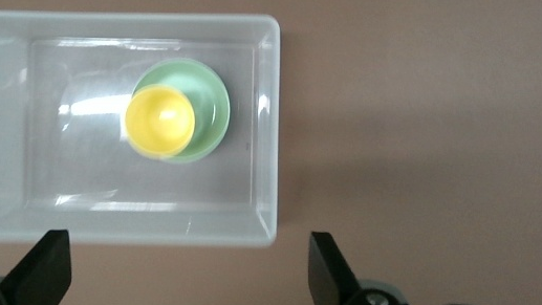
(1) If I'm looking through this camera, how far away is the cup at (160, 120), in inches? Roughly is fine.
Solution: ~17 inches
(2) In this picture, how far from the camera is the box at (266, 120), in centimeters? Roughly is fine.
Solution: ~46 centimeters
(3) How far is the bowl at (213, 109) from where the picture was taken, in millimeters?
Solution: ~493 millimeters
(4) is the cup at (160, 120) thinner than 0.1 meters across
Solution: yes
